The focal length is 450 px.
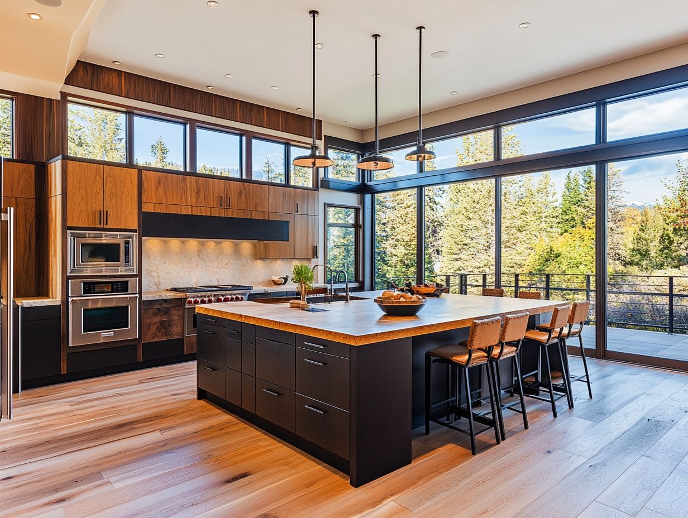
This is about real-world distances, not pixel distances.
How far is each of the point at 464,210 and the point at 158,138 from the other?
4592mm

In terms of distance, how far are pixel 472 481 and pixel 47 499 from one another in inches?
92.9

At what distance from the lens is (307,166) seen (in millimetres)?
4621

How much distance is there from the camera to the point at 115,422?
11.9ft

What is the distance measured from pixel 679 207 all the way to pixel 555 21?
2.55 meters

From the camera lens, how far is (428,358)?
3.27 m

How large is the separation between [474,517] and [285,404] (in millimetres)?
1400

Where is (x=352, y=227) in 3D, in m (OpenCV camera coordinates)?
(0.15, -0.60, 8.59)

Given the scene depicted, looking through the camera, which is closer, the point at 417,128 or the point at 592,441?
the point at 592,441

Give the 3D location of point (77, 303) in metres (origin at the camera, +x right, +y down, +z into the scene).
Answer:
(-2.86, 0.48, 4.87)

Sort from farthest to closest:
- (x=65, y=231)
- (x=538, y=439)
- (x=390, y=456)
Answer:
1. (x=65, y=231)
2. (x=538, y=439)
3. (x=390, y=456)

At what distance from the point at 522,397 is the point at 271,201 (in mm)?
4582

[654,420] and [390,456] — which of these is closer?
[390,456]

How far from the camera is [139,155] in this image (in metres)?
5.89

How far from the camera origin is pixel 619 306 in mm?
5586

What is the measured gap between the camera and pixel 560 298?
6.06 meters

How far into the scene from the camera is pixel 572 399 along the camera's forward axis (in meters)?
4.02

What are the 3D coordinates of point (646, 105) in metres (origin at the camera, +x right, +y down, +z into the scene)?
(3.56, -1.80, 5.35)

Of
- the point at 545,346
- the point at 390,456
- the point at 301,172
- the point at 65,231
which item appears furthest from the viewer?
the point at 301,172

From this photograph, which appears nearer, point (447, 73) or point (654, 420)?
point (654, 420)

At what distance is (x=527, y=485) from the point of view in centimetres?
258

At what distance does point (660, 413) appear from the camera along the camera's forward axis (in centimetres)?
375

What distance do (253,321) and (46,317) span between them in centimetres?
275
